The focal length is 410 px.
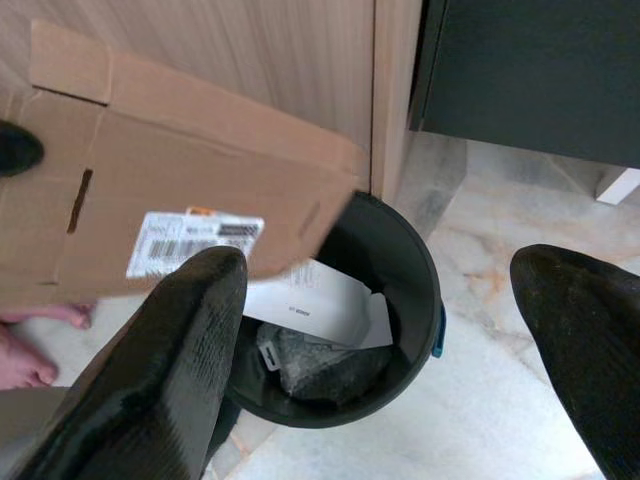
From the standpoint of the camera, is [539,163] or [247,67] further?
[539,163]

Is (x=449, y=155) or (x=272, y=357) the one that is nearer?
(x=272, y=357)

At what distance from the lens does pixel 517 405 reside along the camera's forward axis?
0.656 metres

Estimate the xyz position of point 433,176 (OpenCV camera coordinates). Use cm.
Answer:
(24.5, -11.9, 82.9)

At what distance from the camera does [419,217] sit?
0.801 meters

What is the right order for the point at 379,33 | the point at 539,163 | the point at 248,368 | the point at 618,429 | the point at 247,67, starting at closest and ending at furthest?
1. the point at 618,429
2. the point at 379,33
3. the point at 247,67
4. the point at 248,368
5. the point at 539,163

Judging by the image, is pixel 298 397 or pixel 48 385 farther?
pixel 48 385

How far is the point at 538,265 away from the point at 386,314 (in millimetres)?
588

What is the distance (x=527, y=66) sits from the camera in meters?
0.489

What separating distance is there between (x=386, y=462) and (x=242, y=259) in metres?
0.674

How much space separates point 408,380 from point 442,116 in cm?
39.6

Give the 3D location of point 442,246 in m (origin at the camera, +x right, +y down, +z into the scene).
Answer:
(0.247, 0.023, 0.775)

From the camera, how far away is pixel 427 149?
33.49 inches

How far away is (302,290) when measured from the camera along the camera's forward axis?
2.010ft

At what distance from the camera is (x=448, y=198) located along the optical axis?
2.655 ft

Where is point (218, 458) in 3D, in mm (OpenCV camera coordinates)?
(-160, 377, 678)

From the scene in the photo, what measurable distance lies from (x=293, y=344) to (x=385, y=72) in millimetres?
423

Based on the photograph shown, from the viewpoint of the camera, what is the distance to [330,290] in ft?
2.119

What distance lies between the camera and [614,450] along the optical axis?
2.59 inches

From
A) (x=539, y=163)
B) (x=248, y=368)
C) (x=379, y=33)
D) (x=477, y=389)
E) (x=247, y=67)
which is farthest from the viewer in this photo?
(x=539, y=163)

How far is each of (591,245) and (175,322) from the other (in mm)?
860

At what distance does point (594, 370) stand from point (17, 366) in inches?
37.63

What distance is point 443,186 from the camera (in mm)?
819
